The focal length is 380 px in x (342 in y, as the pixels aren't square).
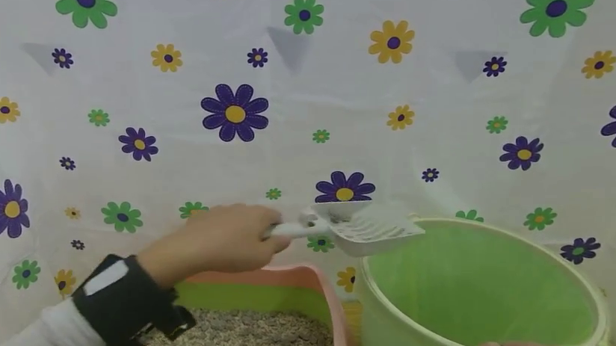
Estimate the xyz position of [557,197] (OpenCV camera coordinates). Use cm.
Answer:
(40.3, 4.6, 64.4)

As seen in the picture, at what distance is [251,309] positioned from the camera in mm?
690

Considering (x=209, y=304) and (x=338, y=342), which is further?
(x=209, y=304)

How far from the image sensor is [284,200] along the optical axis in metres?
0.651

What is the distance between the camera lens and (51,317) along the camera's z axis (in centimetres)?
23.5

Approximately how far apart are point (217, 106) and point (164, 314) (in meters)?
0.337

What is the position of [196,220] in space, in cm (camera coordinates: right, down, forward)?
(-9.7, 4.6, 32.4)

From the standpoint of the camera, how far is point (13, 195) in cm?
56.3

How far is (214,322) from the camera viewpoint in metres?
0.661

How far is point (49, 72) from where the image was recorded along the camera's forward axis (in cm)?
52.2

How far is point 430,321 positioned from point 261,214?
1.338ft

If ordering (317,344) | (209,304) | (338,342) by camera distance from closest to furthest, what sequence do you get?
(338,342) < (317,344) < (209,304)

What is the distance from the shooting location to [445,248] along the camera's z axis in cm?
56.4

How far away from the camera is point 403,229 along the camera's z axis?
462 mm

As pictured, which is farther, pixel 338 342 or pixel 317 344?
pixel 317 344

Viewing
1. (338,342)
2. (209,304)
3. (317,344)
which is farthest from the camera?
(209,304)

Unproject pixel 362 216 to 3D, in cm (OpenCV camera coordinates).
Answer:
(7.2, 6.6, 51.4)

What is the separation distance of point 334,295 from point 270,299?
188 mm

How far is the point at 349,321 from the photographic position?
0.580 meters

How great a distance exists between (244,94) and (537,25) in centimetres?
38.7

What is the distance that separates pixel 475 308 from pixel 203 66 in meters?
0.542

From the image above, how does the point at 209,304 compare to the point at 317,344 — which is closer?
the point at 317,344

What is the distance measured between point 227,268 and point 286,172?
0.330m
